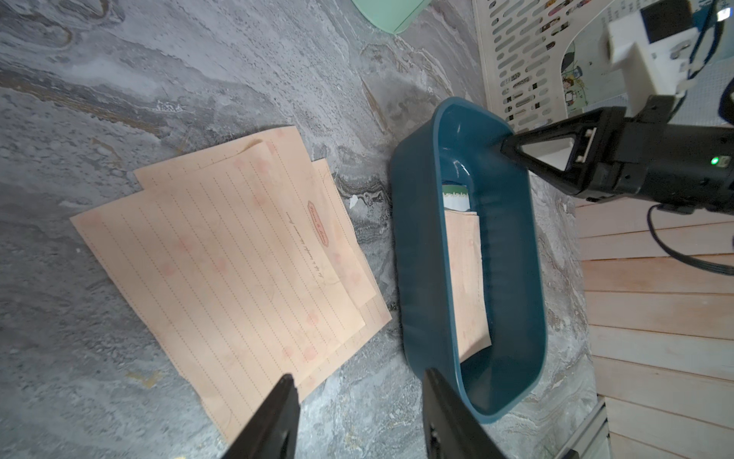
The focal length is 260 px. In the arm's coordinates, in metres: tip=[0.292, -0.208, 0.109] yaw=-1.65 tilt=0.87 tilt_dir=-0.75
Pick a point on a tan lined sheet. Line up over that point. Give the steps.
Tan lined sheet: pixel (246, 308)
Going straight down, the gripper lands at: (277, 338)
Offset right in the image ≈ -0.021 m
Offset up in the image ≈ 0.019 m
Image right, in the arm's axes = (cos(yaw), sin(yaw)) = (cos(-1.65), sin(-1.65)) = (-0.079, -0.997)
Image up, in the arm's axes = (-sin(yaw), cos(yaw)) = (0.997, -0.079)
Move = offset right · image right + offset up · image up = -0.021 · (-0.079, -0.997) + 0.019 · (0.997, -0.079) = (0.021, 0.019) m
Target = tip + move = (0.292, -0.208) + (0.021, 0.019) = (0.313, -0.189) m
Length of the move = √(0.021² + 0.019²) = 0.028 m
Lined up before moving (within 0.02 m)? 0.028 ≥ 0.02, so no
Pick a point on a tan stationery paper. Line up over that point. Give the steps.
Tan stationery paper: pixel (462, 222)
Going straight down, the gripper lands at: (277, 338)
Offset right in the image ≈ 0.193 m
Offset up in the image ≈ 0.095 m
Image right, in the arm's axes = (cos(yaw), sin(yaw)) = (cos(-1.65), sin(-1.65)) = (-0.079, -0.997)
Image up, in the arm's axes = (-sin(yaw), cos(yaw)) = (0.997, -0.079)
Move = offset right · image right + offset up · image up = 0.193 · (-0.079, -0.997) + 0.095 · (0.997, -0.079) = (0.079, -0.200) m
Target = tip + move = (0.292, -0.208) + (0.079, -0.200) = (0.371, -0.408) m
Length of the move = √(0.079² + (-0.200)²) = 0.215 m
Lined up before moving (within 0.02 m)? 0.215 ≥ 0.02, so no
